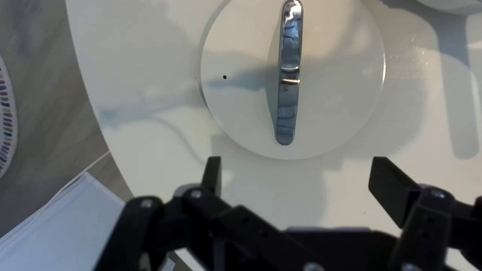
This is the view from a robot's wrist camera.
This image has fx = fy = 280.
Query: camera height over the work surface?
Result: 32.9cm
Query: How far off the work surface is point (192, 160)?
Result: 0.0cm
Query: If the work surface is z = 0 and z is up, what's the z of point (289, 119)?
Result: 1.9cm
